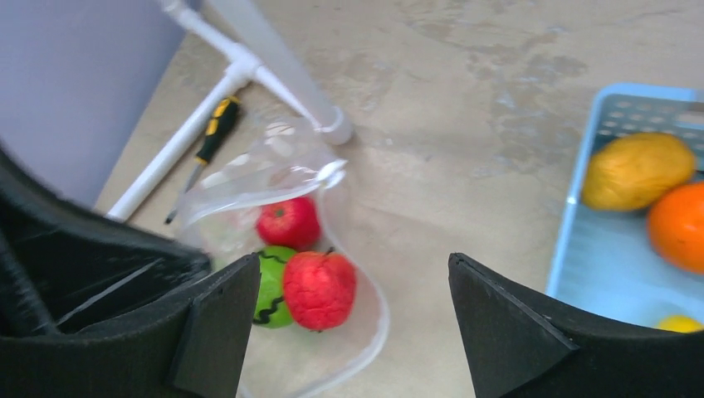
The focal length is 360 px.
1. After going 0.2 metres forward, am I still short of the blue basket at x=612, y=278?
No
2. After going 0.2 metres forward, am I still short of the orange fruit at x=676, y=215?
No
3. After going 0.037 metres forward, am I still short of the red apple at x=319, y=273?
Yes
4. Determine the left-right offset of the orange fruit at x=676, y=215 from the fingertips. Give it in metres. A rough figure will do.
Right: 0.25 metres
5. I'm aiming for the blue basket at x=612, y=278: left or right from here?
Right
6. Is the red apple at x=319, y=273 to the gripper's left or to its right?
Left
